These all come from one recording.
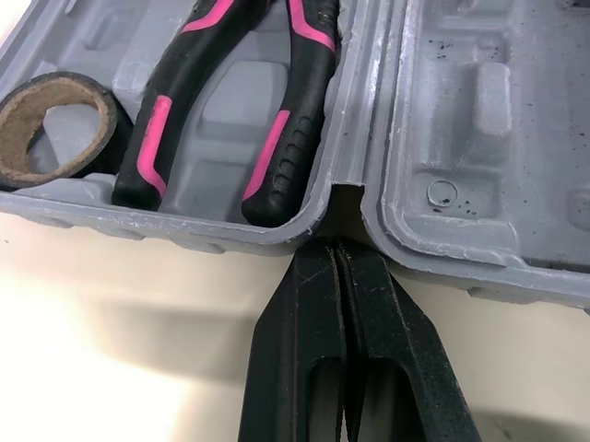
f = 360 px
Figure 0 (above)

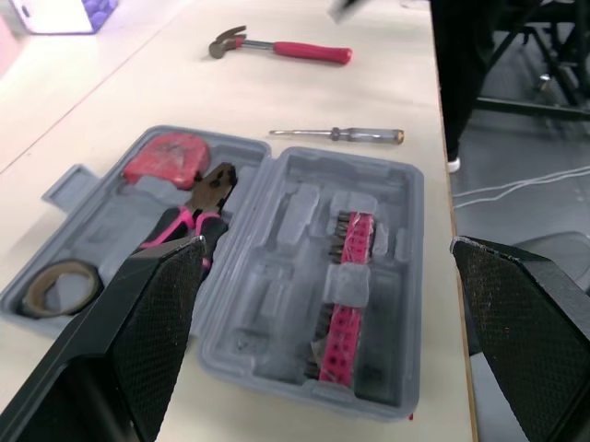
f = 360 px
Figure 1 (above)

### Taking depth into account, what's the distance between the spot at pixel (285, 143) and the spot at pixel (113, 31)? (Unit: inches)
About 14.3 inches.

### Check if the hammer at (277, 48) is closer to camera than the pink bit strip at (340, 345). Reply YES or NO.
NO.

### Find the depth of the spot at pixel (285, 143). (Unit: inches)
About 13.7 inches.

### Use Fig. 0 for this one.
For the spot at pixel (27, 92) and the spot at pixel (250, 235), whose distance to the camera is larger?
The spot at pixel (27, 92).

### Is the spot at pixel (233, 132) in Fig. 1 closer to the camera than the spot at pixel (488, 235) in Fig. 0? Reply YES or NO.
NO.

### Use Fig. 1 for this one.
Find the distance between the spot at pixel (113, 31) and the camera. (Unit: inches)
About 20.5 inches.

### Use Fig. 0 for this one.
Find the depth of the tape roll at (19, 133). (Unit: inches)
About 4.6 inches.

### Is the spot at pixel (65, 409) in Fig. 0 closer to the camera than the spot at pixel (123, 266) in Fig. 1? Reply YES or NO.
NO.

